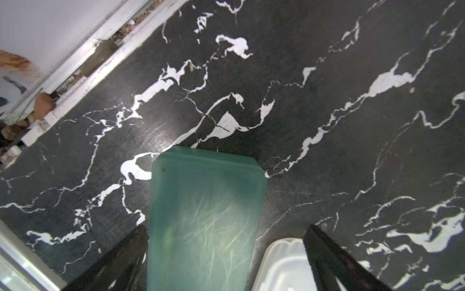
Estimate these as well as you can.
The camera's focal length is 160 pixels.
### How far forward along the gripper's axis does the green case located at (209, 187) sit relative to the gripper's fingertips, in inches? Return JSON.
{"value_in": 0.4}

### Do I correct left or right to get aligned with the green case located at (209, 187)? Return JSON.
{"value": "left"}

